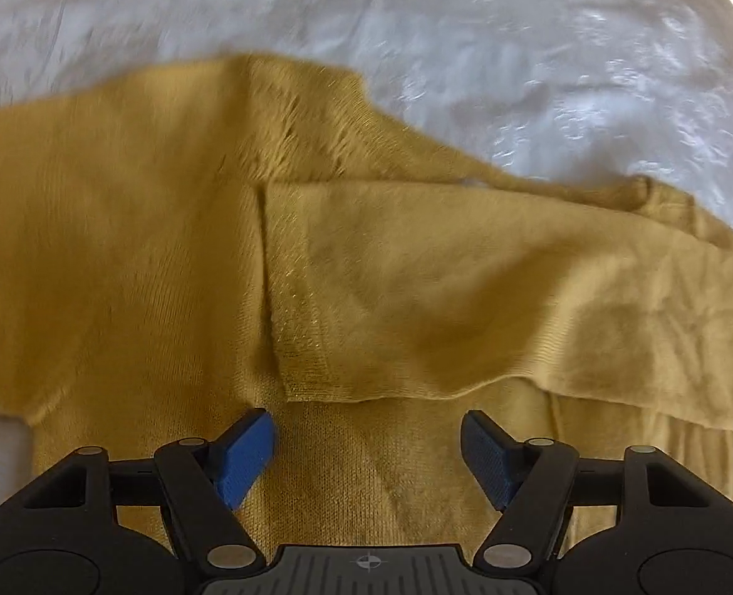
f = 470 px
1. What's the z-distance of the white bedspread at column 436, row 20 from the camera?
I'd say 23.7 centimetres.
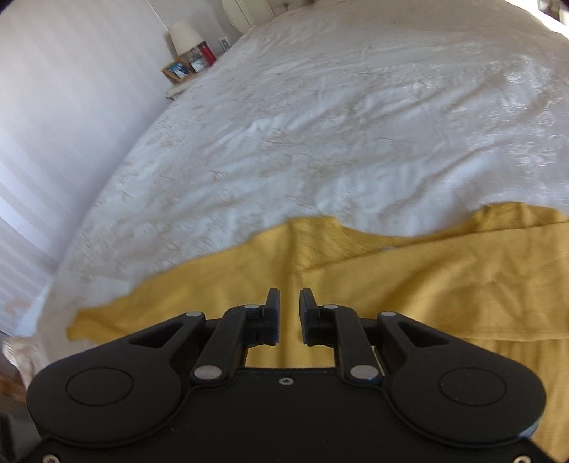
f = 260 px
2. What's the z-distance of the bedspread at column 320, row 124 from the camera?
I'd say 42.1 centimetres.
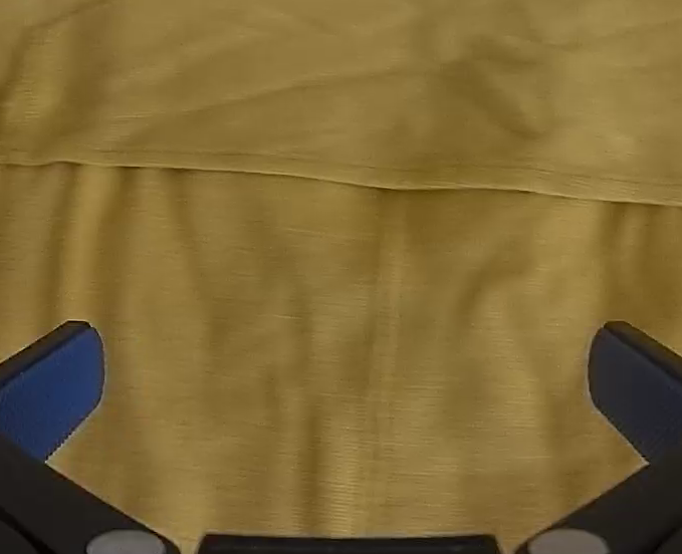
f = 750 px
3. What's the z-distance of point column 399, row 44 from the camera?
I'd say 26.9 centimetres.
